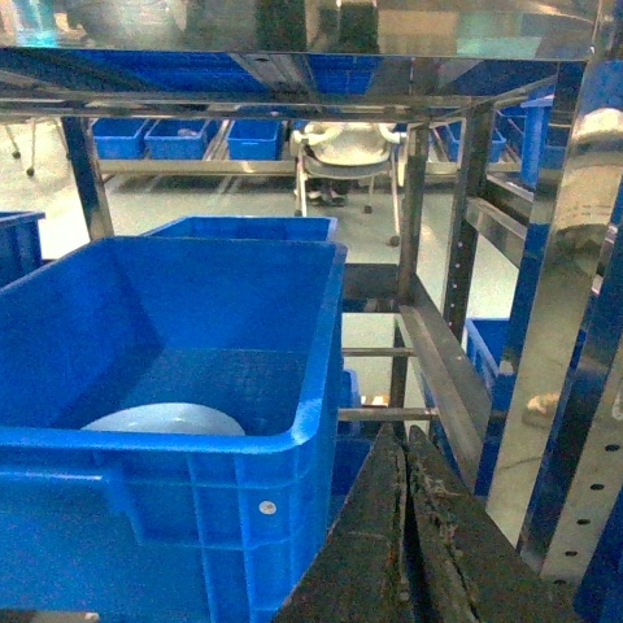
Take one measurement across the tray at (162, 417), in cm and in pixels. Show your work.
Actual span ≈ 14.0 cm
Edge pixels: (106, 416), (235, 420)
Apparent span = sqrt((235 - 106)^2 + (420 - 416)^2) = 129 px
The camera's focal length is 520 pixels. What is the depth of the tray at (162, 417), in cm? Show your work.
Distance from the camera = focal length * actual span / apparent span = 520 * 14.0 / 129 = 56.4 cm
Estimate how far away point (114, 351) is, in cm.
71.3
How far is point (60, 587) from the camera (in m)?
0.344
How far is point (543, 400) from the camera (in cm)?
39.6
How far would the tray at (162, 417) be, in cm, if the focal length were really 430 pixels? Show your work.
Distance from the camera = focal length * actual span / apparent span = 430 * 14.0 / 129 = 46.7 cm
